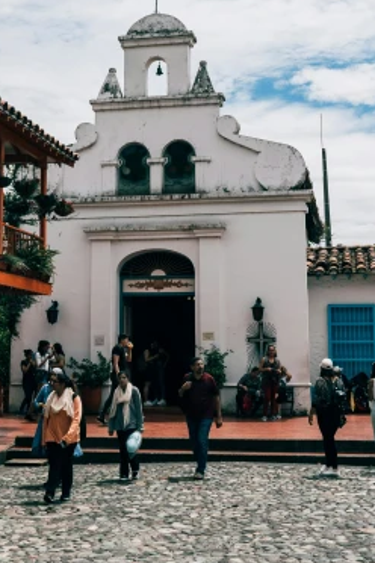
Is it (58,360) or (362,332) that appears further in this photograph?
(362,332)

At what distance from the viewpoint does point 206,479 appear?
41.2 ft

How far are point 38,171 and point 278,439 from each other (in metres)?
8.74

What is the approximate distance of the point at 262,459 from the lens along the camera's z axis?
47.9 feet

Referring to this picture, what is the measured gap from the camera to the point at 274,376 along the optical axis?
19.0 metres

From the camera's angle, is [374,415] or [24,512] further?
[374,415]

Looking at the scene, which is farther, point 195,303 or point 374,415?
point 195,303

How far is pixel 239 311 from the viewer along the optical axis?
788 inches

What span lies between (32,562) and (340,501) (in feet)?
13.8

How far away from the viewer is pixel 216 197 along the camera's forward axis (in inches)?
797

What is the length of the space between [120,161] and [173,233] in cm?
214

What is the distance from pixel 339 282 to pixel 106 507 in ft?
40.8

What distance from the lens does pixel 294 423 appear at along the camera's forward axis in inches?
715

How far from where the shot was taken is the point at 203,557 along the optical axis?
7906mm

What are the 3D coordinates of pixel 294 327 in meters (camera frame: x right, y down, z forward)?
(2.22, 0.95, 19.81)

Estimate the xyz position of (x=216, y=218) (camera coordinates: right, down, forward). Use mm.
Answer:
(639, -1372, 20387)

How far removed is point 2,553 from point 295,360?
1237 cm

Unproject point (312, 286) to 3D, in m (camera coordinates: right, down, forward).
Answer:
(2.86, 0.11, 21.78)

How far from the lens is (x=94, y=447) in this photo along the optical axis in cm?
1512

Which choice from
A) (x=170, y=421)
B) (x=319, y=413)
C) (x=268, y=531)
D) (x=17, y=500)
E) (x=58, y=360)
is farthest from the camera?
(x=170, y=421)

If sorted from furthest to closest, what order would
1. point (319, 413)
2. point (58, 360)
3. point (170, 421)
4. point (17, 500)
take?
point (170, 421) > point (58, 360) > point (319, 413) > point (17, 500)

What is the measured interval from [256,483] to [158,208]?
30.9 feet

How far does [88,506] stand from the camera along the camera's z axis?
10.5m
